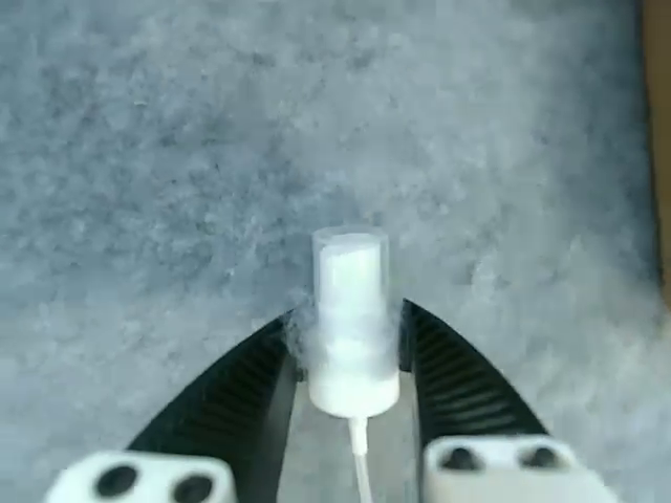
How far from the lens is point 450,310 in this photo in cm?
12.9

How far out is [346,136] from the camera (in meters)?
0.114

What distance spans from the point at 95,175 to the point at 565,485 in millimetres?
119

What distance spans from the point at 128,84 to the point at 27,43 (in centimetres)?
2.4

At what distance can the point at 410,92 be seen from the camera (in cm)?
11.0

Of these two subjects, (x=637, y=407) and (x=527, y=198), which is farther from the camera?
(x=637, y=407)

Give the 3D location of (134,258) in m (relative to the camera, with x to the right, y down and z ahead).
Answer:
(-0.053, 0.002, 0.127)

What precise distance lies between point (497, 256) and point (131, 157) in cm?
9.6

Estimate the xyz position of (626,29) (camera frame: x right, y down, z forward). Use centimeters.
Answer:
(6.4, -4.9, 10.5)

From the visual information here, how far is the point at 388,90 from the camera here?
0.362 feet

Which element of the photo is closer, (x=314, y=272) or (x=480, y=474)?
(x=480, y=474)

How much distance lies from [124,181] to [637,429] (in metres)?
0.161

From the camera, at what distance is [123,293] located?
0.130 m

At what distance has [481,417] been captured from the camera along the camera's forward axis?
0.283 feet

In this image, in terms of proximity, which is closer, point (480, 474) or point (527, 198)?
point (480, 474)

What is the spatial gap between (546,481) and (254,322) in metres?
0.083

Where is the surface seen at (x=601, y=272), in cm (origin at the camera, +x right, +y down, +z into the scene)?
(6.9, 0.6, 12.4)

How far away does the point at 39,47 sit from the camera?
4.30 inches

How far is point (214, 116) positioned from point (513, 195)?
2.97 inches

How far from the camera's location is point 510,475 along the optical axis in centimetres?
7.2

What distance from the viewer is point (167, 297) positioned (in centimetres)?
13.0

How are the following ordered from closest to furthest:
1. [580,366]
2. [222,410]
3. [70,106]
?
[222,410]
[70,106]
[580,366]

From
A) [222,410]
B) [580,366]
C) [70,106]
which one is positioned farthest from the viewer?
[580,366]
